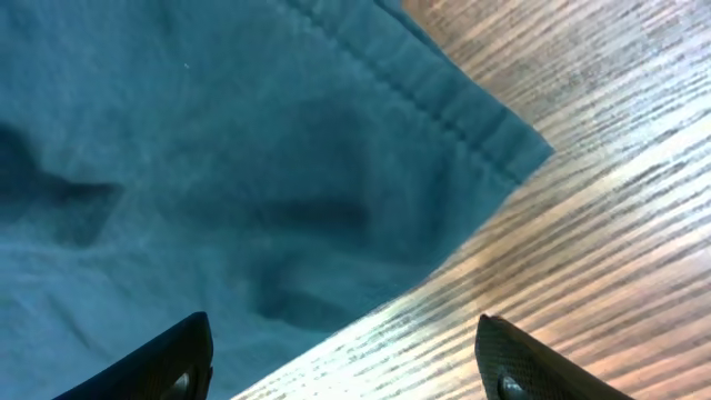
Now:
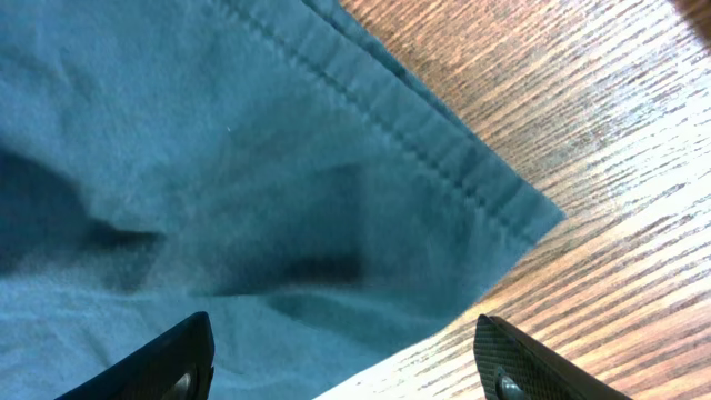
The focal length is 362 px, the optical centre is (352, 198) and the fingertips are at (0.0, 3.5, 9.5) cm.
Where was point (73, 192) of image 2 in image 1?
[22, 145]
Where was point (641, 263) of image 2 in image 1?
[629, 216]
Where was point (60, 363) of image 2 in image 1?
[26, 331]
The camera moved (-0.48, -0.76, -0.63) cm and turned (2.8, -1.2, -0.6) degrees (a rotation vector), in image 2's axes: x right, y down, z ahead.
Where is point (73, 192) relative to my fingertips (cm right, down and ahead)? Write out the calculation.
Match in image 1: (22, 145)
Lens distortion: small
Without the rotation = (22, 145) rotated by (-2.8, 1.2, 0.6) degrees = (38, 160)
Shift in x = 38 - 73 = -35 px
Pixels from centre = 38 - 352 = -314 px
Depth = (focal length * move right - pixels from centre * move ahead) / shift = (362 * (-0.48) - (-314) * (-0.63)) / (-35) = (-173.76 - 197.82) / (-35) = -371.58 / (-35) = 10.6 cm
Right of the camera = (x - centre x) * depth / focal length = (73 - 352) * 10.6 / 362 = -8.2 cm
Down from the camera = (y - centre y) * depth / focal length = (192 - 198) * 10.6 / 362 = -0.2 cm
From the fingertips = (right, down, depth) - fingertips = (-8.2, -0.2, 10.6) - (0.0, 3.5, 9.5) = (-8.2, -3.7, 1.1) cm
If I closed now, would that point be between the fingertips? no
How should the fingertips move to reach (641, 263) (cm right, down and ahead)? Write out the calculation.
Match in image 1: (629, 216)
Lens distortion: small
Without the rotation = (629, 216) rotated by (-2.8, 1.2, 0.6) degrees = (642, 237)
Shift in y = 237 - 263 = -26 px
Pixels from centre = 237 - 198 = 39 px
Depth = (focal length * move down - pixels from centre * move ahead) / shift = (362 * (-0.76) - 39 * (-0.63)) / (-26) = (-275.12 - (-24.57)) / (-26) = -250.55 / (-26) = 9.6 cm
Right of the camera = (x - centre x) * depth / focal length = (641 - 352) * 9.6 / 362 = 7.7 cm
Down from the camera = (y - centre y) * depth / focal length = (263 - 198) * 9.6 / 362 = 1.7 cm
From the fingertips = (right, down, depth) - fingertips = (7.7, 1.7, 9.6) - (0.0, 3.5, 9.5) = (7.7, -1.8, 0.1) cm
If I closed now, would that point be between the fingertips? no
